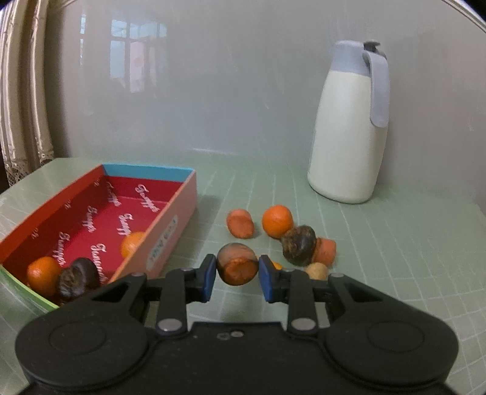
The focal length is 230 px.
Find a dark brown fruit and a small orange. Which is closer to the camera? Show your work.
Dark brown fruit: pixel (299, 240), depth ~ 21.9 cm
Small orange: pixel (277, 220), depth ~ 25.3 cm
Compare the depths: 21.9 < 25.3
Closer to the camera: dark brown fruit
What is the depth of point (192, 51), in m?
0.39
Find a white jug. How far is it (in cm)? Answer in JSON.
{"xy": [351, 121], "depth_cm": 28.3}
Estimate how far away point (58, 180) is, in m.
0.39
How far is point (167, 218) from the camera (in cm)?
21.3
